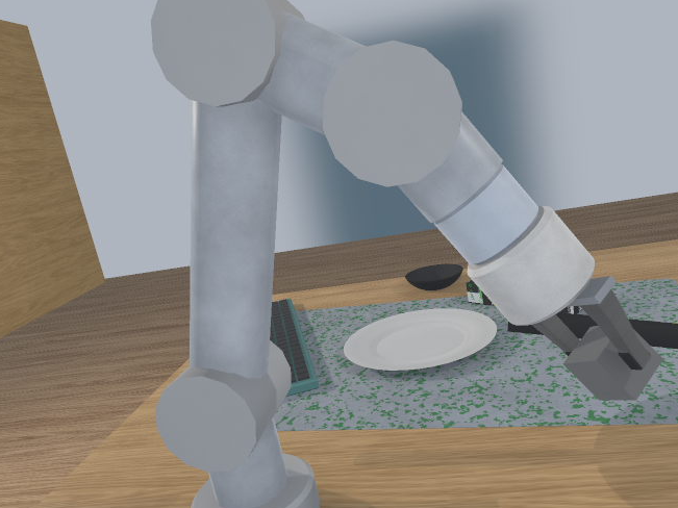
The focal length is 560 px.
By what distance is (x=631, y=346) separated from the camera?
37.7 cm

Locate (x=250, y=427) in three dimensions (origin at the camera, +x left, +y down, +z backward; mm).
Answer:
(69, 135, -440)

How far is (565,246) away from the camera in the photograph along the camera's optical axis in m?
0.371

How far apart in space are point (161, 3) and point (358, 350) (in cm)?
57.4

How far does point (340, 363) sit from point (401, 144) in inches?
21.09

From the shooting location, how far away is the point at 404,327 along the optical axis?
35.74 inches

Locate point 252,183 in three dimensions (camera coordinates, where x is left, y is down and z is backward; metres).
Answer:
(0.063, -0.051, -0.414)

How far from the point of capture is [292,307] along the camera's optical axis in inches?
43.70

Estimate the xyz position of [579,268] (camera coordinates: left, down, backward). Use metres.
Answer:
(-0.161, 0.009, -0.371)

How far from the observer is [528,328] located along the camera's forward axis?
0.498 metres

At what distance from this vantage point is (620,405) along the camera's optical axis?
0.578m

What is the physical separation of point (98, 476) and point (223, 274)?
0.381 meters

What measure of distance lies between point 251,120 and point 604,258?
2.922 ft

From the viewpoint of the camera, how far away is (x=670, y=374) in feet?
2.028

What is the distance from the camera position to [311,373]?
30.81 inches

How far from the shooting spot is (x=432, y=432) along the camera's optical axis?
601mm
